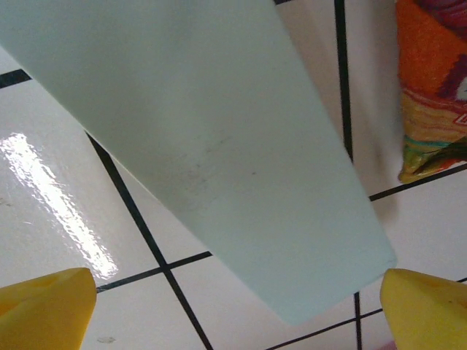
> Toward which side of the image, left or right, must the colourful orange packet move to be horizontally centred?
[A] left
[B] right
A
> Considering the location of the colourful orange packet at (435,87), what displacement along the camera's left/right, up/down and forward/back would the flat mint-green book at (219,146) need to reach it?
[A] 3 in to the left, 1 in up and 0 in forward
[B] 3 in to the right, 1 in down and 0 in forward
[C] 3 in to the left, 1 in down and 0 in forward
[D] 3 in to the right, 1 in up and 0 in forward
D
